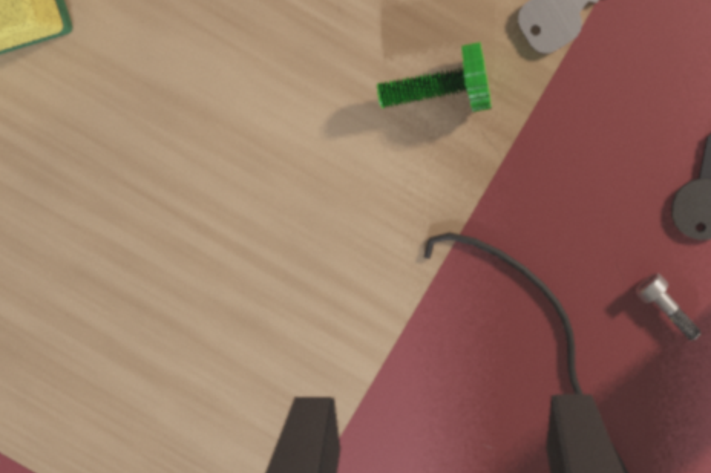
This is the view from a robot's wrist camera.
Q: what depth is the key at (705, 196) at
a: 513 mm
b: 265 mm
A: b
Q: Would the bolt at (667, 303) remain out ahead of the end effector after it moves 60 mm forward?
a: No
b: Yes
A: b
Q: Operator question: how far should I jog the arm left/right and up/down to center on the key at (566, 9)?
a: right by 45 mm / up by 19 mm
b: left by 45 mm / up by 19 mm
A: a
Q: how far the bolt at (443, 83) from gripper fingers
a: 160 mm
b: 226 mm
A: a
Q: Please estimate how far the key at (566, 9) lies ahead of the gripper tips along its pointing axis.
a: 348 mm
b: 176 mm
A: b
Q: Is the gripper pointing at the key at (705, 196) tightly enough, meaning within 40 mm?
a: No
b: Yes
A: a
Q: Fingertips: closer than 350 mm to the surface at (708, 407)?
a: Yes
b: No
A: a
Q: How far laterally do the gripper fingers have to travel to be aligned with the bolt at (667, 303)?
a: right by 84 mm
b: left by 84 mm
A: a
